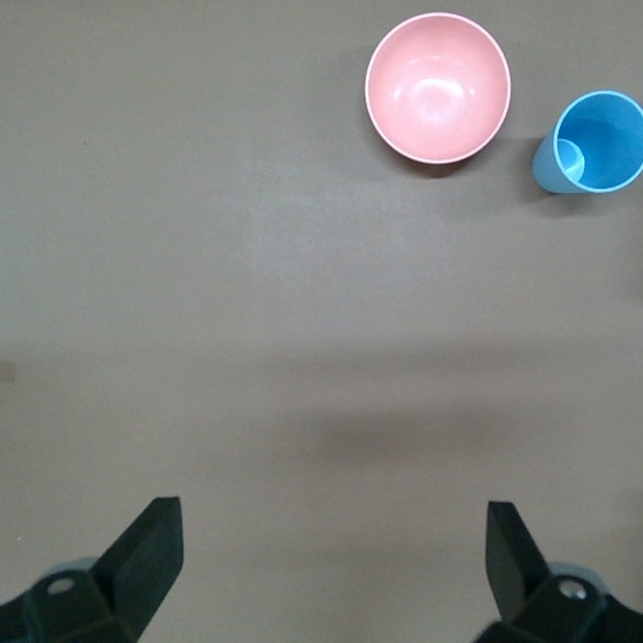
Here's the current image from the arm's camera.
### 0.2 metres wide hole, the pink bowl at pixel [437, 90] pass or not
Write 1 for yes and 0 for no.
1

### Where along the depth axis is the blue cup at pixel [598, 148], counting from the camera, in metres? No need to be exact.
Roughly 0.50 metres.

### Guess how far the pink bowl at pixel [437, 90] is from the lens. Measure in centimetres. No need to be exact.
Roughly 52 centimetres.

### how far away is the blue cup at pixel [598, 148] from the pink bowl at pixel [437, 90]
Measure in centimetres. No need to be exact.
Roughly 17 centimetres.

